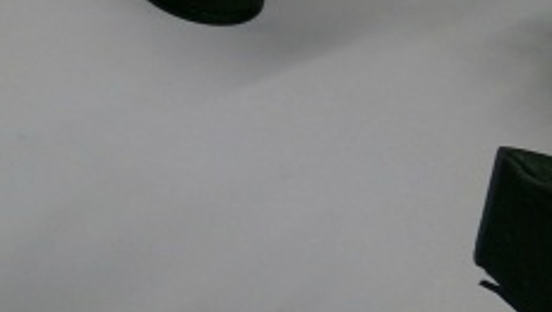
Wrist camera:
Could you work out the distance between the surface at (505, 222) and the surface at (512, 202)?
Roughly 0.4 cm.
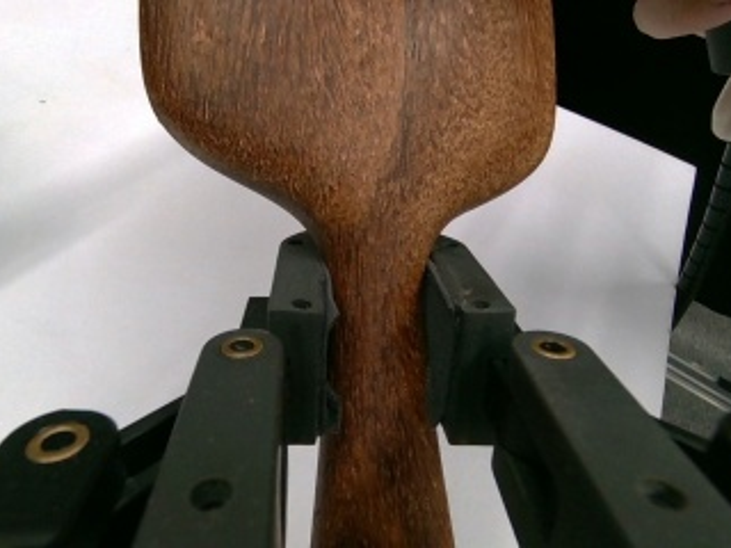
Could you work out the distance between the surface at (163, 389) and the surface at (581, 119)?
Roughly 39.5 cm.
